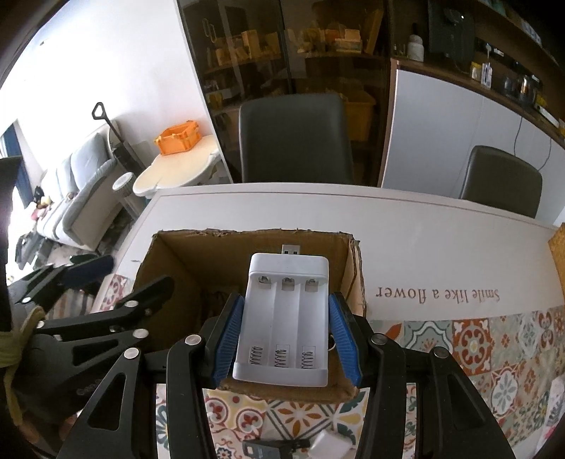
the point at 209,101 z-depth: 0.841m.
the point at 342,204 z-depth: 0.432m.
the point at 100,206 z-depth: 1.322m.
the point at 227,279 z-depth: 0.310m.
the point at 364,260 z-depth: 0.351m.
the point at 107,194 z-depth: 1.378m.
